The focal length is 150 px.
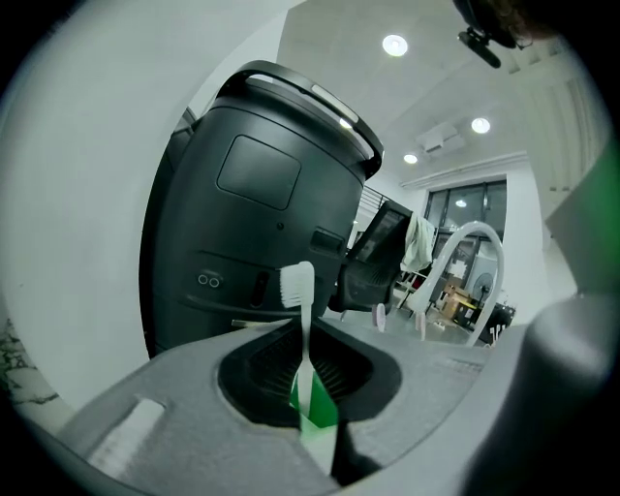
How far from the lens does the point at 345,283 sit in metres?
0.720

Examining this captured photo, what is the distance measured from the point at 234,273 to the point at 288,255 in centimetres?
12.7

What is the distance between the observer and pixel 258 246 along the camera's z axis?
1.002ft

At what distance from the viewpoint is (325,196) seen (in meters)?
0.355

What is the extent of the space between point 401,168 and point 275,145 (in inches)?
278.63

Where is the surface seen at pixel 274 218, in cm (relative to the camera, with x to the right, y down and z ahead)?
(-6.8, -5.9, 30.8)

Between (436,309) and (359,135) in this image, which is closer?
(359,135)

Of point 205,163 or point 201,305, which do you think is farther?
point 201,305

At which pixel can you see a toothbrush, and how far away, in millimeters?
(298, 286), 93 millimeters

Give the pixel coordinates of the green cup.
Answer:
(313, 408)

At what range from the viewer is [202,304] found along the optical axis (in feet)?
0.903

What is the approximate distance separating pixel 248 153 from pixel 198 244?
0.696 feet

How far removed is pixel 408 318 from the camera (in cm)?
200.4

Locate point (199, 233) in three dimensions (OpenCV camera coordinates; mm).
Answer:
(-215, -23, 255)

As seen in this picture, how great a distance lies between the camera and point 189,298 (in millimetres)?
262

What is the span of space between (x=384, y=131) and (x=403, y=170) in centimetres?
219.9

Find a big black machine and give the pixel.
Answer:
(261, 213)

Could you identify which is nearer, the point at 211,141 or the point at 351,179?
the point at 211,141

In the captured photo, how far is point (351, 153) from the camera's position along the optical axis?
1.159 feet

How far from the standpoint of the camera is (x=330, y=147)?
32.8 cm
